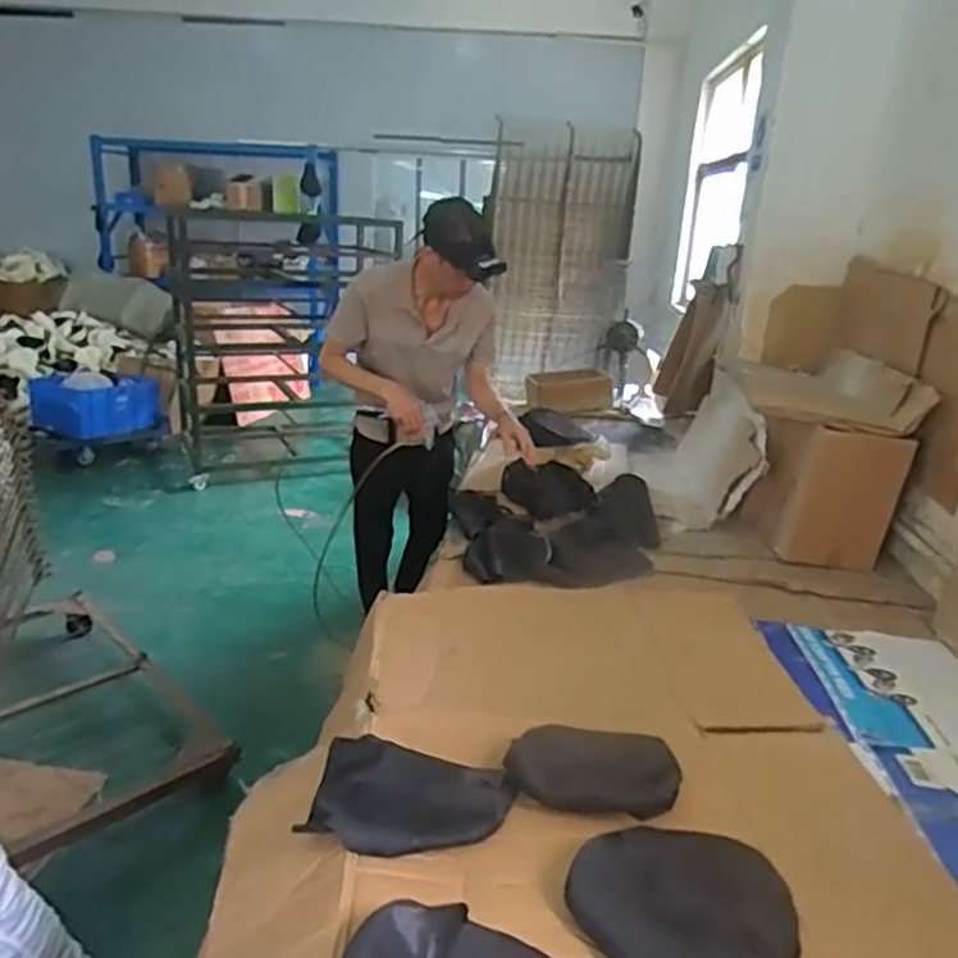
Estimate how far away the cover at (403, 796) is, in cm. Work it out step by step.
Edges: (321, 777), (501, 824)
Actual size ~ 26.0 cm
Size in the image = sqrt((501 - 321)**2 + (824 - 777)**2) = 186 px
Focal length ~ 770 px
Distance from the camera = focal length * actual size / size in the image = 770 * 26.0 / 186 = 107.6 cm
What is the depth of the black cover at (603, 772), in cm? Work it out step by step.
Edges: (503, 762), (681, 781)
Actual size ~ 26.1 cm
Size in the image = sqrt((681 - 503)**2 + (781 - 762)**2) = 179 px
Distance from the camera = focal length * actual size / size in the image = 770 * 26.1 / 179 = 112.3 cm
